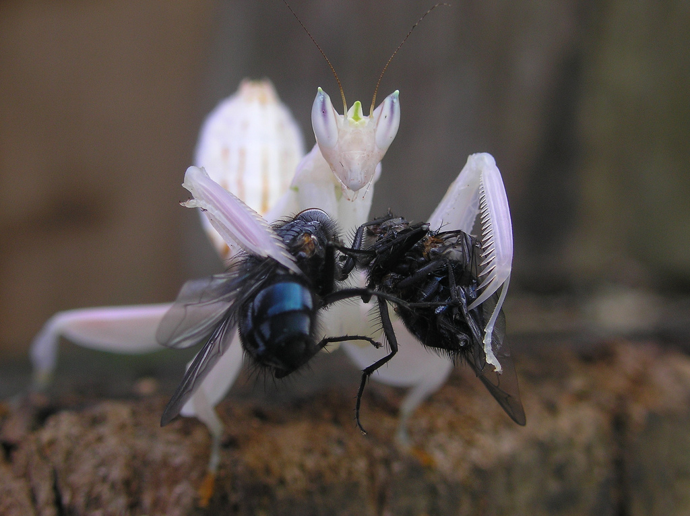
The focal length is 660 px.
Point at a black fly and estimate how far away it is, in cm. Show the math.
Location: (262, 306)
Opposite edges: (161, 422), (335, 256)
Apparent size = sqrt((335 - 161)**2 + (422 - 256)**2) = 240 px
True size ~ 1.5 cm
Depth = focal length * true size / apparent size = 660 * 1.5 / 240 = 4.1 cm
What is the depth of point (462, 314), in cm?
4.4
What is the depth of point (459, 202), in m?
0.053
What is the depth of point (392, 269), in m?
0.047
